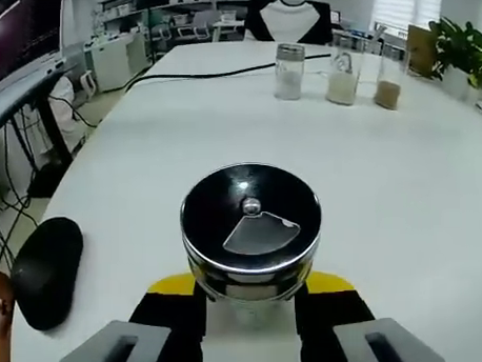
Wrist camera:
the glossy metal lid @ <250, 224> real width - 47 mm
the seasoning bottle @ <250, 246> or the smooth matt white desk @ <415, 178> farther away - The smooth matt white desk
